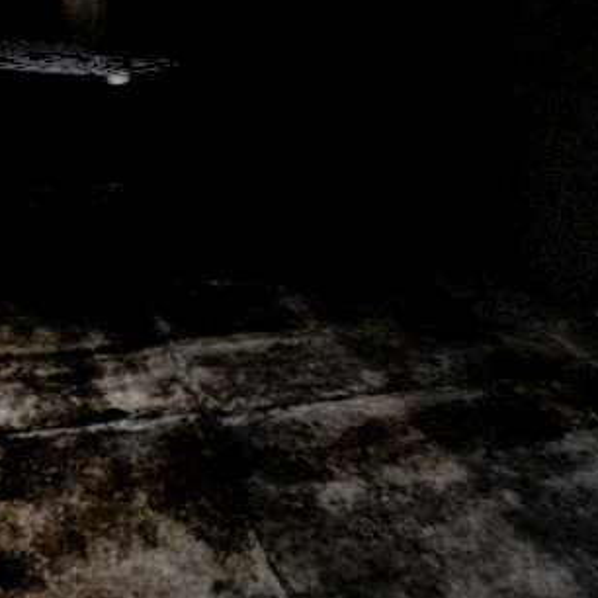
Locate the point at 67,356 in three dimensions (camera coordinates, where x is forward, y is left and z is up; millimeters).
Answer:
(4283, 1697, -427)

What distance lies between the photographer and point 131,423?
3.77 m

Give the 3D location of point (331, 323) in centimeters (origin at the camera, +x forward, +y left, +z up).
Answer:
(546, -21, -23)

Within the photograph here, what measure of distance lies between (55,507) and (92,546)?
13.0 inches

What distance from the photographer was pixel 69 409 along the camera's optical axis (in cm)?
376

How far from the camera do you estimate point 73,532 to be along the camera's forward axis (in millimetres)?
2924

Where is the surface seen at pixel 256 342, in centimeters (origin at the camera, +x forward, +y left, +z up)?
(495, 37, -36)

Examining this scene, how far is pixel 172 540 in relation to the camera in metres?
3.03

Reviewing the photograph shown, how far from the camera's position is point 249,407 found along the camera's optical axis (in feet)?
13.7

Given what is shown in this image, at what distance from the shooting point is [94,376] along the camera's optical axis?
4.14 meters

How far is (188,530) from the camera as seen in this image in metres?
3.11

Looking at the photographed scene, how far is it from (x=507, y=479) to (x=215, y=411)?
179cm

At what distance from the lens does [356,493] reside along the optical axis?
363cm

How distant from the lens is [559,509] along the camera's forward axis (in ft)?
12.7

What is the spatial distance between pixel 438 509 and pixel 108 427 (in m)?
1.97
